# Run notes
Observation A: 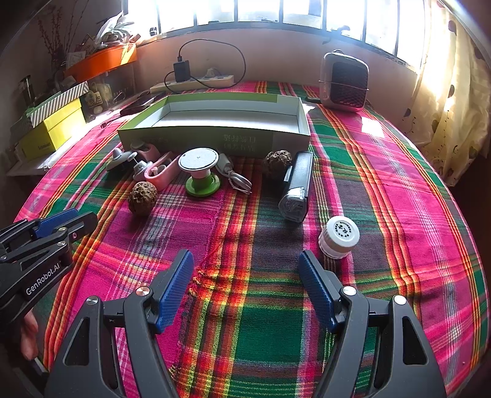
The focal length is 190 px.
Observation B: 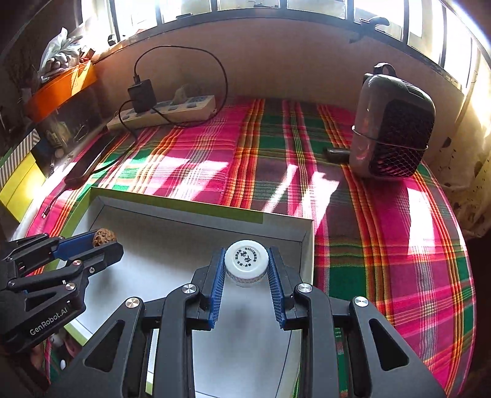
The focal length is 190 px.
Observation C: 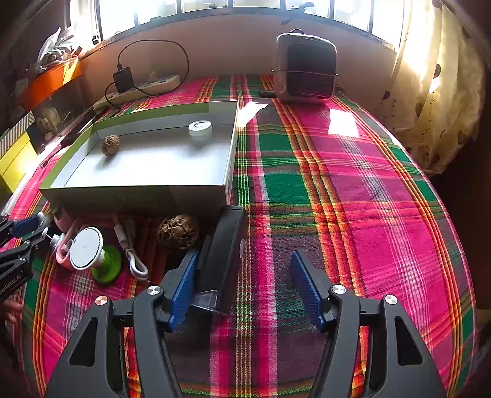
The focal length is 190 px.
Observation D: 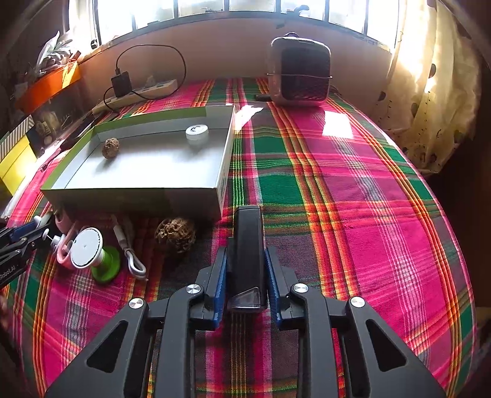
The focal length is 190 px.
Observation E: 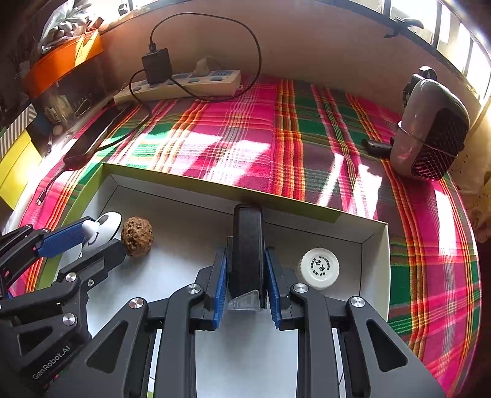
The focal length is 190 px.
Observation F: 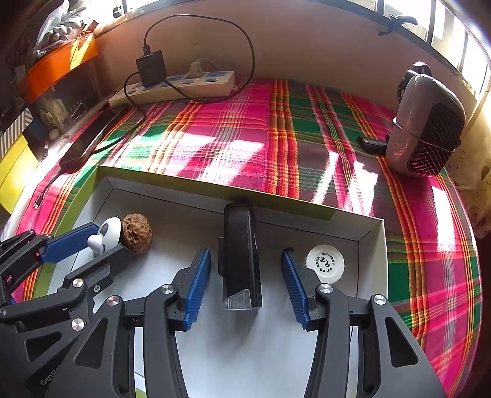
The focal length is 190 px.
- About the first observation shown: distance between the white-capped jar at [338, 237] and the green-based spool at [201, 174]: 0.115 meters
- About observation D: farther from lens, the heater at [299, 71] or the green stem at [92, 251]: the heater
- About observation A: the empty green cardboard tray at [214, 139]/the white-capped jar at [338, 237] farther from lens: the empty green cardboard tray
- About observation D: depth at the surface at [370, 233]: 0.137 meters
